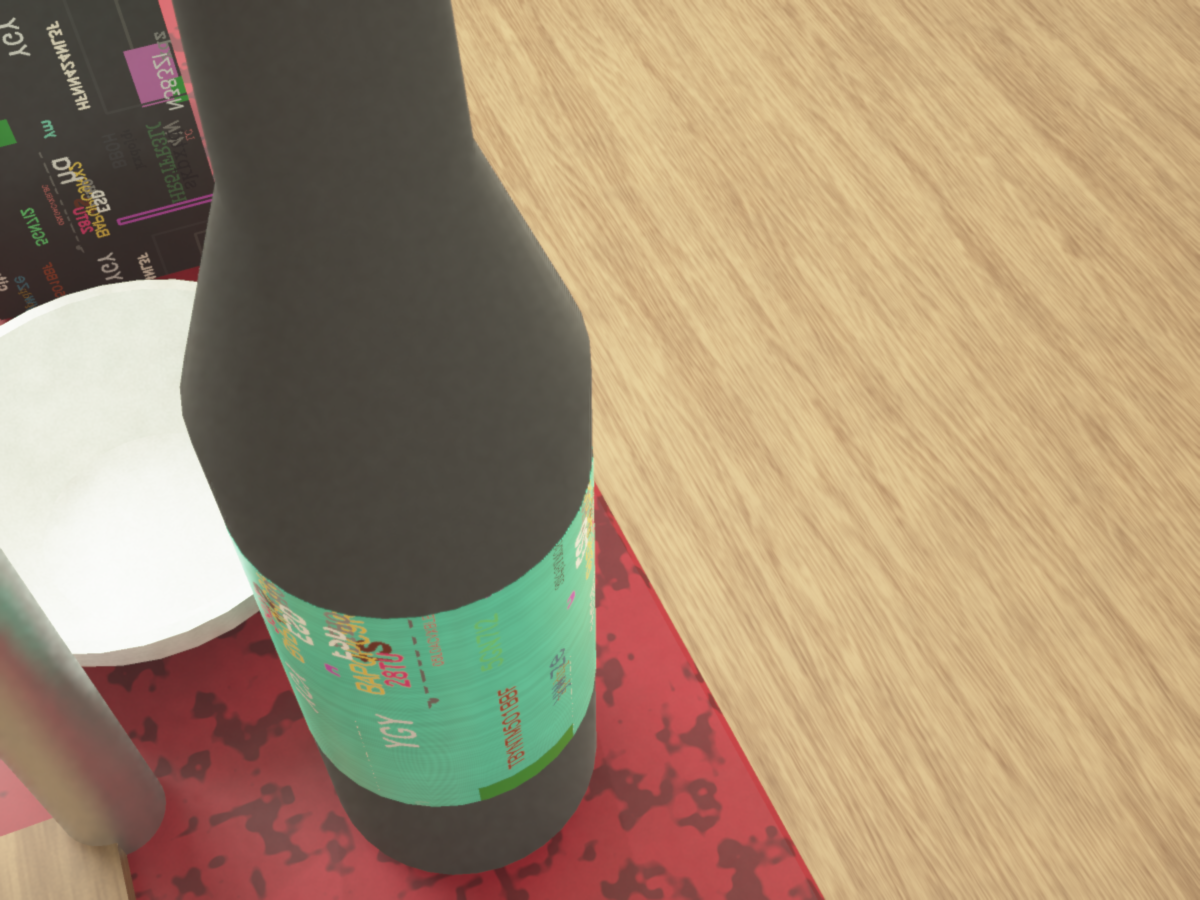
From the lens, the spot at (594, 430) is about 1.52 meters away.
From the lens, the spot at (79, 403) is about 0.36 meters away.
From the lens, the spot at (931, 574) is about 1.42 meters away.
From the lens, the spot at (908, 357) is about 1.58 meters away.
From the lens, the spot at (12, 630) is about 0.23 meters away.
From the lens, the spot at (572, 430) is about 0.20 meters away.
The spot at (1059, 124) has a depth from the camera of 1.80 meters.
